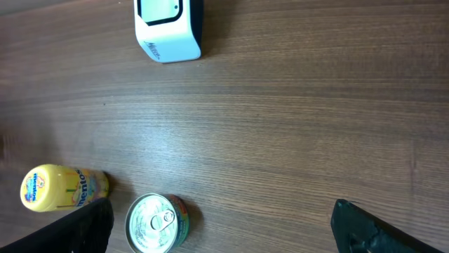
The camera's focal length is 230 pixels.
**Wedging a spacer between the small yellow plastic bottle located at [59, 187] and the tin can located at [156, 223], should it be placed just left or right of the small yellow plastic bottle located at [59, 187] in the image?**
Right

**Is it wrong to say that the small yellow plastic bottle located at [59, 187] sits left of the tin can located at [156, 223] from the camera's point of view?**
No

